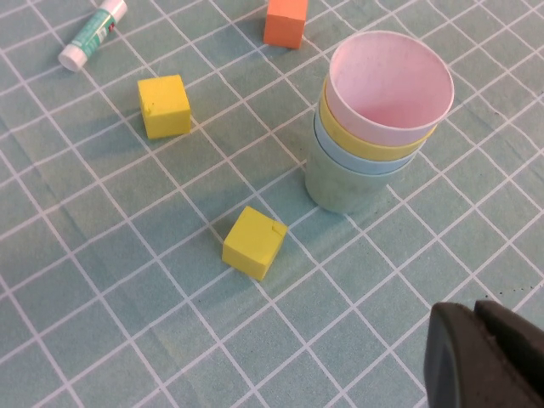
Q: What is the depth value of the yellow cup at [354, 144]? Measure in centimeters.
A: Around 32.8 cm
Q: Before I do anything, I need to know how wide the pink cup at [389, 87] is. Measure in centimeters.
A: Around 7.7 cm
